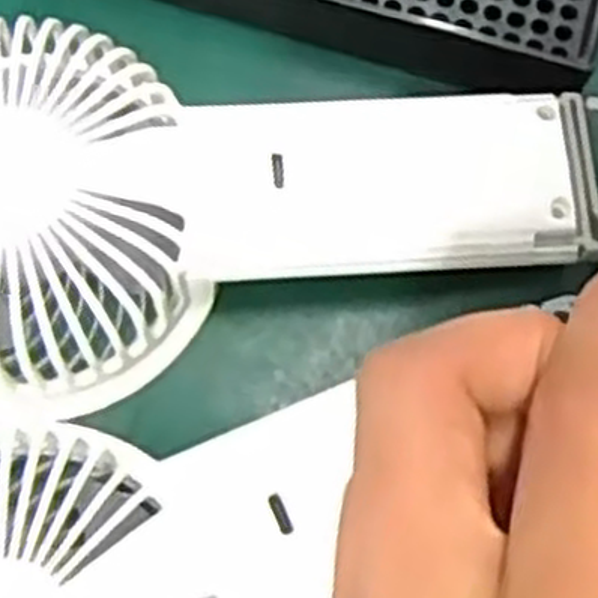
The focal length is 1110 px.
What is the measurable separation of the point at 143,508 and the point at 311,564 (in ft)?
0.114

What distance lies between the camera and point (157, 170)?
0.235 metres

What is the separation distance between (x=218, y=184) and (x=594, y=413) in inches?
4.06

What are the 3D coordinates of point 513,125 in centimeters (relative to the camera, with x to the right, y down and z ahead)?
(4.8, -3.9, 25.0)

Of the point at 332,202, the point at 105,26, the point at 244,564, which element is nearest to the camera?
the point at 244,564

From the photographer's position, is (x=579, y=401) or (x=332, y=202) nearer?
(x=579, y=401)

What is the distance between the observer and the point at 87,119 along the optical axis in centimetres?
23.3

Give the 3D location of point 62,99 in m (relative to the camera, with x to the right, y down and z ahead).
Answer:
(-0.050, -0.042, 0.234)

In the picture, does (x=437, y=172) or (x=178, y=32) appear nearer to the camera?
(x=437, y=172)

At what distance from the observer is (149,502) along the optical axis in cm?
22.3

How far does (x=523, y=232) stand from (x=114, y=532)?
10.7 cm

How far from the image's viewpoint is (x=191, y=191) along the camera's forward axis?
236mm

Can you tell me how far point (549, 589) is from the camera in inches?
5.78

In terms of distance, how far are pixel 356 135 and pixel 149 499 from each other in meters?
0.090

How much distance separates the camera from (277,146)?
0.797ft

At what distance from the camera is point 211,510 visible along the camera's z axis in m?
0.222

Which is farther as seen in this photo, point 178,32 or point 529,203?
point 178,32

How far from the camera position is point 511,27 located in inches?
10.74

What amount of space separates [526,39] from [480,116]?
1.34 inches

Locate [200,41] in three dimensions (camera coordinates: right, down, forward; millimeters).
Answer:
(-25, -67, 285)

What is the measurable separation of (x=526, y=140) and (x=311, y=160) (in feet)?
0.160

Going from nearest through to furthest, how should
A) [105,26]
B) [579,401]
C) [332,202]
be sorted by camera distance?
1. [579,401]
2. [332,202]
3. [105,26]

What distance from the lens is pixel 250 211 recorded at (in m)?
0.239
